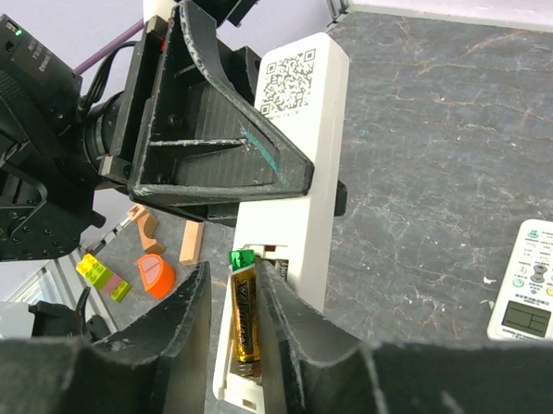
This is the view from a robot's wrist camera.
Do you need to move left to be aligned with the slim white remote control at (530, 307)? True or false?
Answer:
False.
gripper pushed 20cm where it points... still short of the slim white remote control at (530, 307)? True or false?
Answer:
False.
